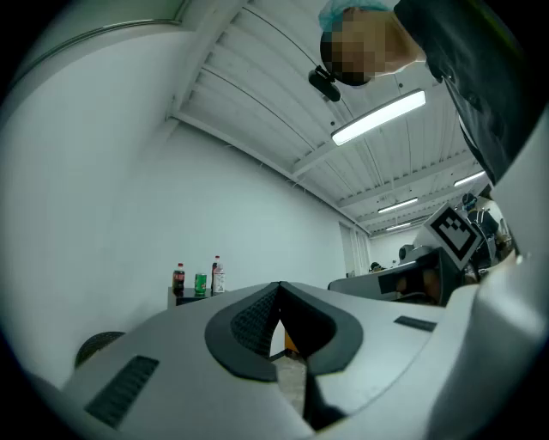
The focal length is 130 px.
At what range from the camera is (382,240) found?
452.0 cm

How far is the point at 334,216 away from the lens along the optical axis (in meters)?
3.399

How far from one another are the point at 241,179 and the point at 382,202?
4.008 meters

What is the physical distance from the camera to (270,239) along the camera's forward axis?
169.5cm

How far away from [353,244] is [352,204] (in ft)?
5.584

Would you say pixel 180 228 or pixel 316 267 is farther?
pixel 316 267

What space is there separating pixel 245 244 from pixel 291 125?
63.81 inches

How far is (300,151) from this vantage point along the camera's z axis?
1928 mm

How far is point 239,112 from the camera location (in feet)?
4.312

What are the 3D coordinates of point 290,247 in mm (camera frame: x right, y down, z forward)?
(202, 431, 1898)

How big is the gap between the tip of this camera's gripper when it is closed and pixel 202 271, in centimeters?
123.0

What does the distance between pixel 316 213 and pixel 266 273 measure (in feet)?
5.685

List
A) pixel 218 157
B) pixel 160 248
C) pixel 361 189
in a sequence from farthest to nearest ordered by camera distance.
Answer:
pixel 361 189
pixel 218 157
pixel 160 248

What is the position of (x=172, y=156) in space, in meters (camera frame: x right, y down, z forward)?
(-1.100, -0.649, 1.084)

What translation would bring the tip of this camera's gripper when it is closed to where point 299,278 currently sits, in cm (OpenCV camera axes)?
(33.8, 84.8, 172.8)

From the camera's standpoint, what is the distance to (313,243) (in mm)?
2330

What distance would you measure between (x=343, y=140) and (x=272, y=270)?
176.8 centimetres

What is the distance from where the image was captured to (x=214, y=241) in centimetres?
119.7

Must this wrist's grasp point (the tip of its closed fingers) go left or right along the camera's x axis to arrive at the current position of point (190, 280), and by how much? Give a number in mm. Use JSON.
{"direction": "left", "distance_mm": 752}

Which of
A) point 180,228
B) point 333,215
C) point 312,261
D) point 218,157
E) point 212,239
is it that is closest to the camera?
point 180,228

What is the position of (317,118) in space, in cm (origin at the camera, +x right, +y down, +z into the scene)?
(52.4, -127.9, 138.2)

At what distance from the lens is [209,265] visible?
1099 millimetres

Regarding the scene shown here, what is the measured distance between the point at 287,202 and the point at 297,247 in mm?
768

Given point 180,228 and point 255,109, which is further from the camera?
point 255,109

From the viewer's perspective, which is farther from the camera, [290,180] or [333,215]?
[333,215]

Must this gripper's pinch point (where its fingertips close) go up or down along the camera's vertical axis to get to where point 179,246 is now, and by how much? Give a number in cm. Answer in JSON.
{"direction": "down", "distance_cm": 19.2}

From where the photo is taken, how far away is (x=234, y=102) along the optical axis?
1.192m
